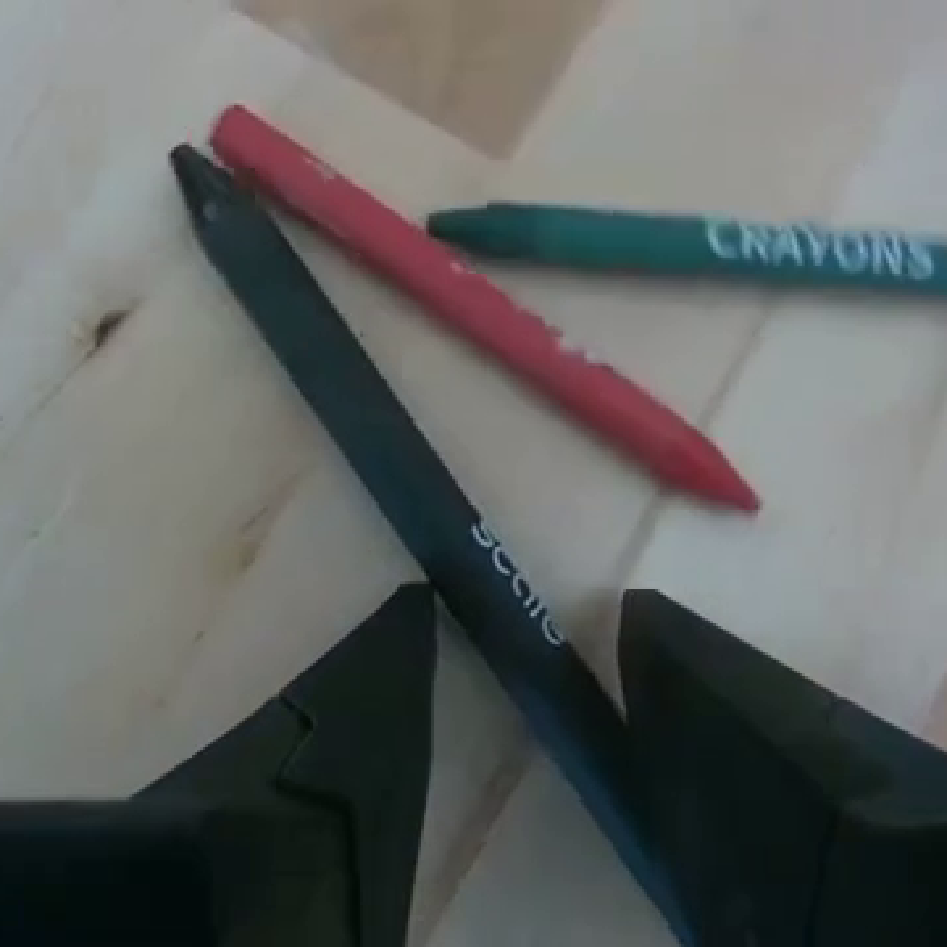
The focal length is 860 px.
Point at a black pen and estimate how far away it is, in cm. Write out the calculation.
Position in the image: (493, 603)
Endpoints: (177, 148), (635, 807)
Size in the image = sqrt((635 - 177)^2 + (807 - 148)^2) = 803 px
Actual size: about 8.9 cm
Distance = focal length * actual size / size in the image = 860 * 8.9 / 803 = 9.5 cm
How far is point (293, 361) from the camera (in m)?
0.095
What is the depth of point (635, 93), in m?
0.102
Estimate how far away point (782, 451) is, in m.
0.100
